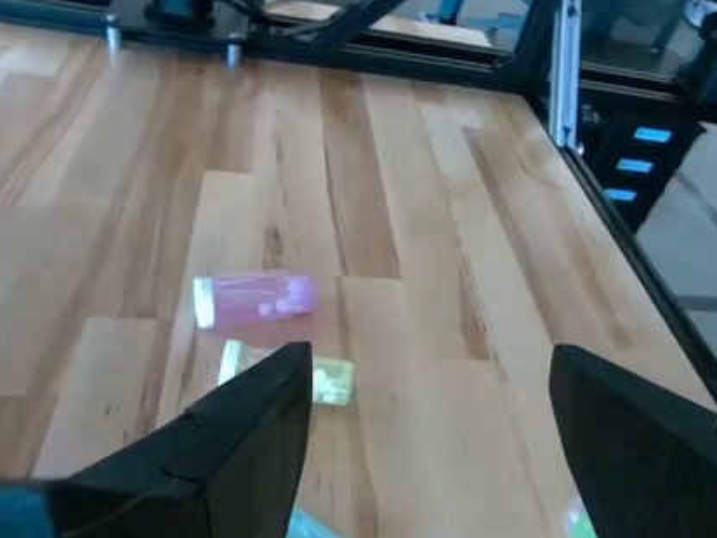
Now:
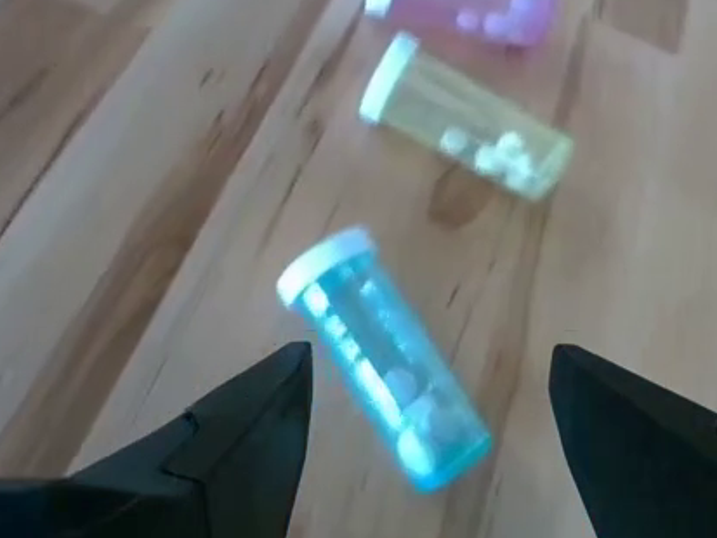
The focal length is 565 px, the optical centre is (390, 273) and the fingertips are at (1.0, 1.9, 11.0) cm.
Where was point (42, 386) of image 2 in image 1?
out of view
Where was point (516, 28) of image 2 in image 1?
[297, 303]
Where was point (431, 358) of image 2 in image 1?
[318, 527]
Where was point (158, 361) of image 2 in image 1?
out of view
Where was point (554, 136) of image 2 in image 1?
[341, 363]
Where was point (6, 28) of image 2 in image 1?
out of view
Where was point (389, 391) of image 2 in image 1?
out of view
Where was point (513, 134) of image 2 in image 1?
[317, 371]
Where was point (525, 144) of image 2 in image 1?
[326, 374]
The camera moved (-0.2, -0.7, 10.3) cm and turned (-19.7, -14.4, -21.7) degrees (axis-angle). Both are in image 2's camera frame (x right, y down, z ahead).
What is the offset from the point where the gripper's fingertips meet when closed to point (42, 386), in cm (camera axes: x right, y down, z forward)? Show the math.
In image 1: out of view, so can't triangulate
Depth ≈ 13.1 cm
Right of the camera = (x − centre x) × depth / focal length = (42 − 390) × 13.1 / 565 = -8.1 cm
Down from the camera = (y − centre y) × depth / focal length = (386 − 273) × 13.1 / 565 = 2.6 cm
Offset = (right, down, depth) − fingertips = (-8.1, 2.6, 13.1) − (1.0, 1.9, 11.0) = (-9.1, 0.7, 2.1) cm
Between the fingers? no
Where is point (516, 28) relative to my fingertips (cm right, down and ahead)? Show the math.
In image 1: (297, 303)
Lens distortion: small
With the camera's turn undone = (297, 303) rotated by (19.7, 14.4, 21.7) degrees = (470, 97)
Shift in y = 97 − 28 = 69 px
Pixels from centre = 97 − 273 = -176 px
Depth = (focal length × move down − pixels from centre × move ahead) / shift = (565 × (-0.7) − (-176) × 10.3) / 69 = (-395.5 − (-1812.8)) / 69 = 1417.3 / 69 = 20.5 cm
Right of the camera = (x − centre x) × depth / focal length = (516 − 390) × 20.5 / 565 = 4.6 cm
Down from the camera = (y − centre y) × depth / focal length = (28 − 273) × 20.5 / 565 = -8.9 cm
Offset = (right, down, depth) − fingertips = (4.6, -8.9, 20.5) − (1.0, 1.9, 11.0) = (3.6, -10.8, 9.5) cm
Between the fingers? no
